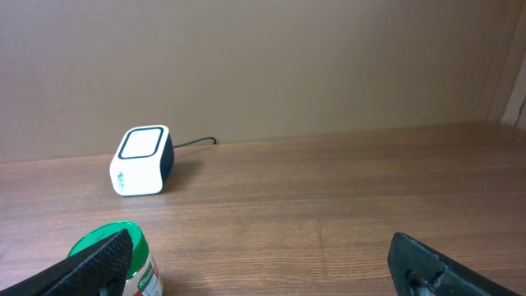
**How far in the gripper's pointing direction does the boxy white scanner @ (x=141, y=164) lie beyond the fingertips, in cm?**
32.8 centimetres

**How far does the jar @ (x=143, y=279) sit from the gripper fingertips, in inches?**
8.2 inches

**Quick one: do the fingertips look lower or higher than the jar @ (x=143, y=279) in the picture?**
higher

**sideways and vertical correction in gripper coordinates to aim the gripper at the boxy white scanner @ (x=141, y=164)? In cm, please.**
left: 20.5 centimetres; down: 14.5 centimetres

